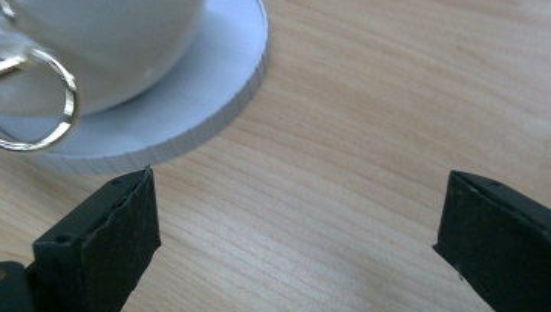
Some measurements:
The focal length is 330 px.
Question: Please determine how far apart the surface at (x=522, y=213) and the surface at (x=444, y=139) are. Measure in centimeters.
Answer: Around 10.4 centimeters, point to point.

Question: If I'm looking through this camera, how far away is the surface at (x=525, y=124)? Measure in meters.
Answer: Approximately 0.170 meters.

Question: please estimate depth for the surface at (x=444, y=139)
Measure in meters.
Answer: I'd say 0.167 meters.

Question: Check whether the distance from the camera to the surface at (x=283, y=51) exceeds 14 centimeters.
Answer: yes

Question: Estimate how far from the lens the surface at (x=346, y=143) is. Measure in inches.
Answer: It's roughly 6.6 inches from the lens.

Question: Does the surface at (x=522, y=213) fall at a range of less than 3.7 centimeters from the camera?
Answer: no

